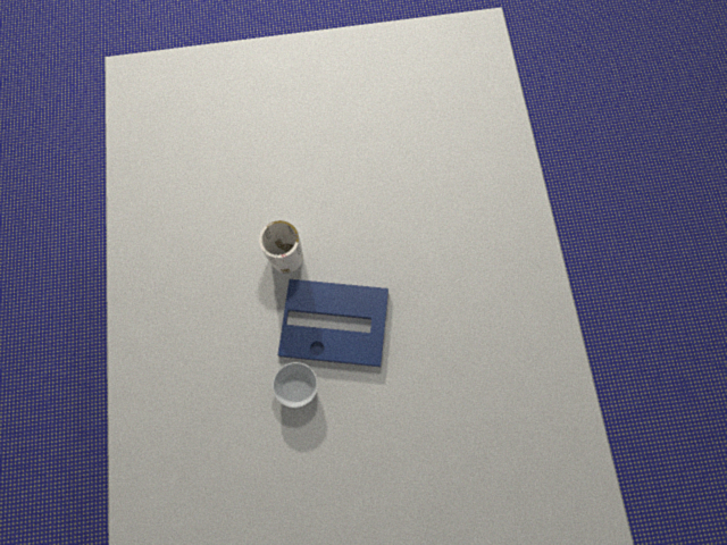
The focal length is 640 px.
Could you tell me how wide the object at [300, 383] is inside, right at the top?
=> 5.7cm.
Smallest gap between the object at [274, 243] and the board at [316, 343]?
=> 1.2cm.
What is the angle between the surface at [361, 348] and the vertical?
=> 90°.
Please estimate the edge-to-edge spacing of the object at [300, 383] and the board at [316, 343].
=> 1.2cm.
